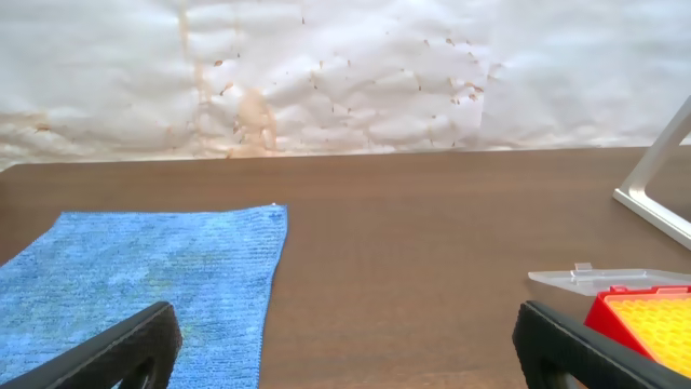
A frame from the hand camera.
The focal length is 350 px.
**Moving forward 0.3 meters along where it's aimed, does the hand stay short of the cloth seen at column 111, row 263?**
no

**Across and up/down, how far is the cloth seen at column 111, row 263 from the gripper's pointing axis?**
0.257 meters left and 0.157 meters down

